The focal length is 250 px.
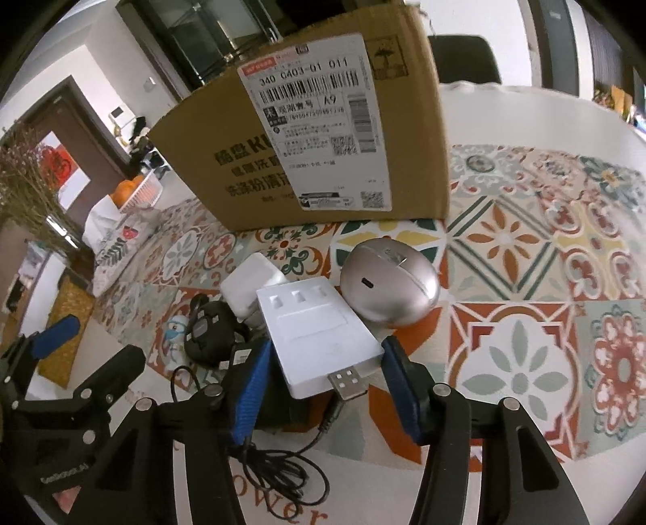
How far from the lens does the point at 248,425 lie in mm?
73

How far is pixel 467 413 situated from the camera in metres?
0.061

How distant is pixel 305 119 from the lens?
127mm

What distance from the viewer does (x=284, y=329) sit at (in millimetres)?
123

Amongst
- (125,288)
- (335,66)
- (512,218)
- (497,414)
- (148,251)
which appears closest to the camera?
(497,414)

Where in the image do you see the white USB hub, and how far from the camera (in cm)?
[319, 335], 11.9 cm

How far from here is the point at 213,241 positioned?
0.911ft

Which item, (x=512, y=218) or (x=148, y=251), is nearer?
(x=512, y=218)

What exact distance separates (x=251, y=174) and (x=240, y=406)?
0.166 metres

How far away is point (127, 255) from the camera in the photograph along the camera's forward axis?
37.4 cm

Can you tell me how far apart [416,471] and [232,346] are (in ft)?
0.445

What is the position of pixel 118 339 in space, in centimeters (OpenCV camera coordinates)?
(-30.6, 8.9, 26.3)

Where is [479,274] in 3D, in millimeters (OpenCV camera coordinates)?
(98, -2, 138)

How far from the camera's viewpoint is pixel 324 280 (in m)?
0.161

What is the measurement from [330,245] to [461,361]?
0.430 ft

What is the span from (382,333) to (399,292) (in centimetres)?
3.3

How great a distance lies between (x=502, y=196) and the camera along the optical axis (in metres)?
0.162

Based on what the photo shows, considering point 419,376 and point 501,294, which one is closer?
point 419,376
